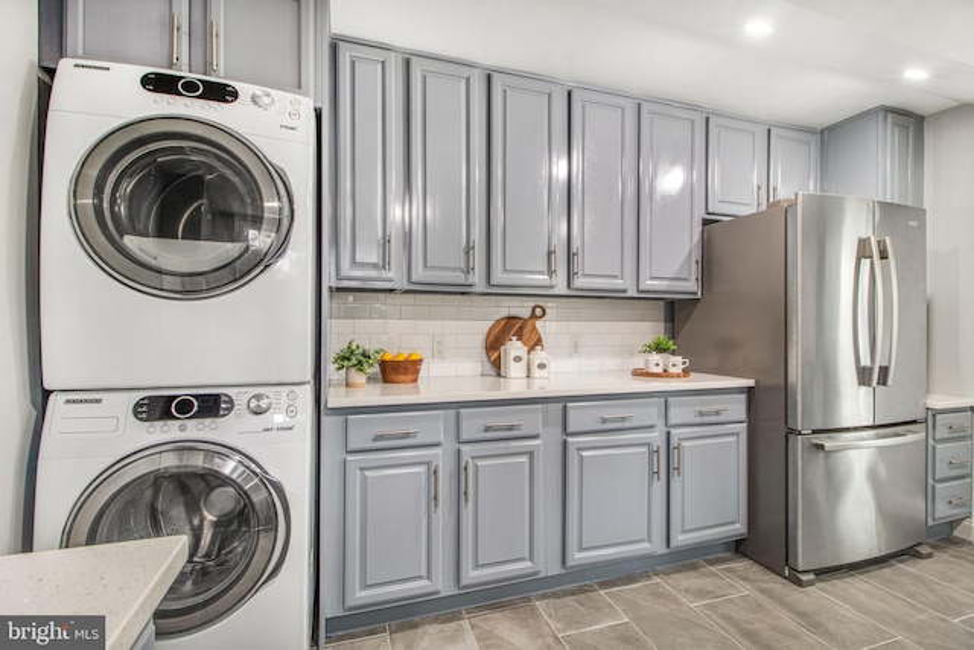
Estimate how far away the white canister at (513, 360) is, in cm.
251.4
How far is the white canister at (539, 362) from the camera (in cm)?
254.1
